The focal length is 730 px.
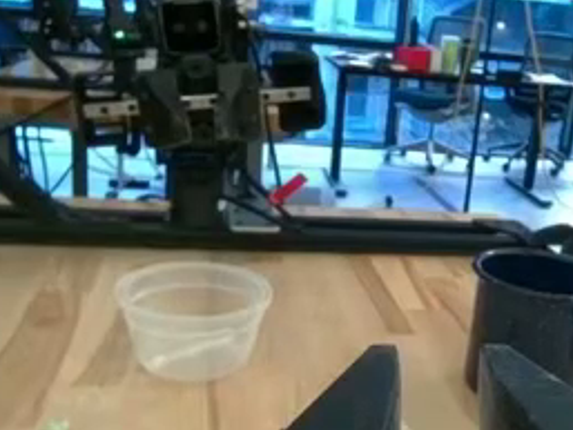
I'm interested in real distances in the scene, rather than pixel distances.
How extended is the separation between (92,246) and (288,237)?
0.635 feet

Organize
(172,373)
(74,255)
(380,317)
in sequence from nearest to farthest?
(172,373) → (380,317) → (74,255)

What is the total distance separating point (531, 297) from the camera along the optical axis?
0.444m

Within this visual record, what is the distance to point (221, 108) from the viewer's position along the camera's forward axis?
22.32 inches

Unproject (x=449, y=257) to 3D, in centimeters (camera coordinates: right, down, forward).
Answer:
(18.0, 4.6, 78.5)

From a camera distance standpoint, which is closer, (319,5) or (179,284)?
(179,284)

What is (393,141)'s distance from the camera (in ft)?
14.190

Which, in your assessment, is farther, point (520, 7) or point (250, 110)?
point (520, 7)

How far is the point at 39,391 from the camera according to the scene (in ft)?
1.552

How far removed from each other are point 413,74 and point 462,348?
12.165ft

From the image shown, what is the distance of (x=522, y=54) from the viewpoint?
4.352 m

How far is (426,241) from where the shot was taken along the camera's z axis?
78.9cm

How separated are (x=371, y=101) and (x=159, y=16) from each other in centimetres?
379.4

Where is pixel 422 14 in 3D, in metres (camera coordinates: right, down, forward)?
(0.811, -1.182, 4.306)

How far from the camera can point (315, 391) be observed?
0.488m

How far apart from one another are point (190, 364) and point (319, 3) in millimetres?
4017

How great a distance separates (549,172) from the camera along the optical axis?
450.8 cm

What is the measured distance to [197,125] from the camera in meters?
0.582

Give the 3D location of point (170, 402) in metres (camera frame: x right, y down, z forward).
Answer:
(-0.072, 0.118, 0.466)

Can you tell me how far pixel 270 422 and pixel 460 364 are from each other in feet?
0.543

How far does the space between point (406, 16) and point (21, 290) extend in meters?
3.989

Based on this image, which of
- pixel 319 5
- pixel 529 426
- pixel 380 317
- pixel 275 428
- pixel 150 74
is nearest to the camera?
pixel 529 426

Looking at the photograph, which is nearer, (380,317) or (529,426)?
(529,426)
